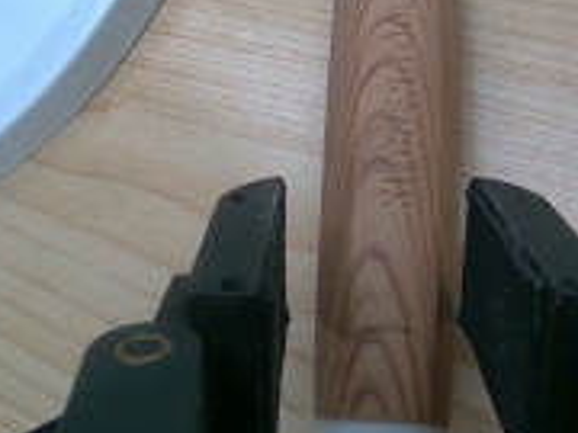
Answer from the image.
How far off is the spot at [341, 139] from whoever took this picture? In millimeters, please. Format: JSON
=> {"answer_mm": 106}
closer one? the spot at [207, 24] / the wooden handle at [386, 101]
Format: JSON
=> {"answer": "wooden handle at [386, 101]"}
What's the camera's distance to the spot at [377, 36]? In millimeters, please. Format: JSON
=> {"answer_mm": 104}
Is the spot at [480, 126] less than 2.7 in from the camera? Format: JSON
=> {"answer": false}
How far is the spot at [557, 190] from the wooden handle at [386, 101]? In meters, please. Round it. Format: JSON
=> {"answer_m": 0.04}
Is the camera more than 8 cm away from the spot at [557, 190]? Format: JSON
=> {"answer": true}
